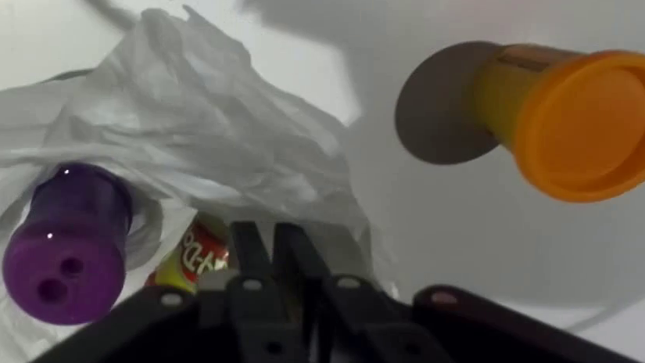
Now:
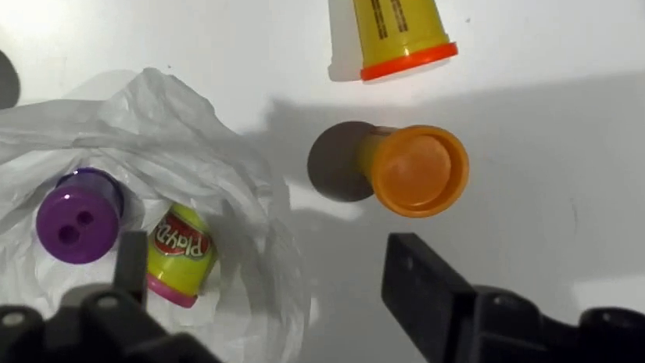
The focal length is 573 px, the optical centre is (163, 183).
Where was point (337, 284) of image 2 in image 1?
[442, 271]
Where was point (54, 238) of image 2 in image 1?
[32, 297]
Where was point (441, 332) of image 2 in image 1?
on the gripper
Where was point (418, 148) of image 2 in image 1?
[600, 90]
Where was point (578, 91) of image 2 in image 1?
out of view
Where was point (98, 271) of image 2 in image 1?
hidden
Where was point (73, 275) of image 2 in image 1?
hidden
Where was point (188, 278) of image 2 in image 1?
hidden
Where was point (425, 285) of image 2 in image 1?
on the gripper
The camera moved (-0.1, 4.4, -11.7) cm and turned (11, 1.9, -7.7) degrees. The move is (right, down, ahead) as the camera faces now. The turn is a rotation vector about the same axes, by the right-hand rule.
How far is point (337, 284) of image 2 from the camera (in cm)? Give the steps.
Match in image 1: (442, 271)
Lens distortion: small
With the camera's turn undone = (442, 271) rotated by (-11, -1.9, 7.7) degrees = (411, 424)
Shift in y = 424 - 284 = 140 px
Pixels from centre = 424 - 183 = 241 px
Depth = (focal length * move down - pixels from centre * move ahead) / shift = (573 * 4.4 - 241 * (-11.7)) / 140 = (2521.2 - (-2819.7)) / 140 = 5340.9 / 140 = 38.1 cm
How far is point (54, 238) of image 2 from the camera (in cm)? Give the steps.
Match in image 1: (32, 297)
Lens distortion: small
With the camera's turn undone = (32, 297) rotated by (-11, -1.9, 7.7) degrees = (-19, 397)
Shift in y = 397 - 238 = 159 px
Pixels from centre = 397 - 183 = 214 px
Depth = (focal length * move down - pixels from centre * move ahead) / shift = (573 * 4.4 - 214 * (-11.7)) / 159 = (2521.2 - (-2503.8)) / 159 = 5025 / 159 = 31.6 cm
